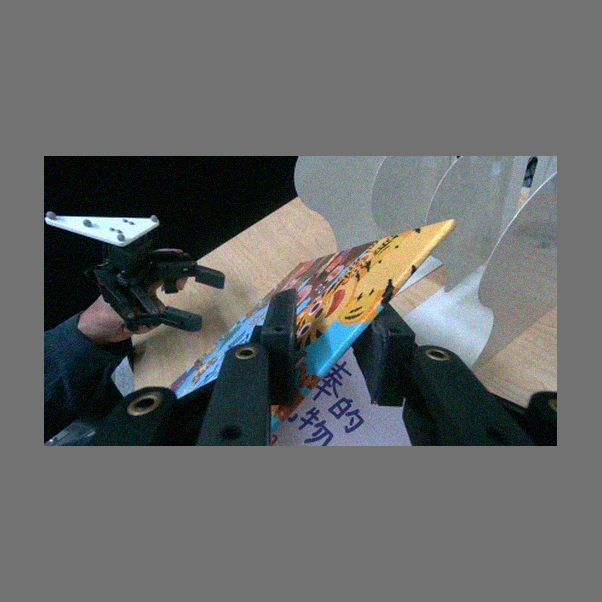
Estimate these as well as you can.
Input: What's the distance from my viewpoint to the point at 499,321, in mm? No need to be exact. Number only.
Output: 183
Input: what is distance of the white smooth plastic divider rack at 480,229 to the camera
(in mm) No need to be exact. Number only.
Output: 242
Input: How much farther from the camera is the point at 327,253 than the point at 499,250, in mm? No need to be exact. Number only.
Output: 291
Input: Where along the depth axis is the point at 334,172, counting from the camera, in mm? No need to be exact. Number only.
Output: 295
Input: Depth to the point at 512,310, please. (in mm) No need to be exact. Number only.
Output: 184
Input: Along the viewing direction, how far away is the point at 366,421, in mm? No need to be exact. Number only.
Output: 224
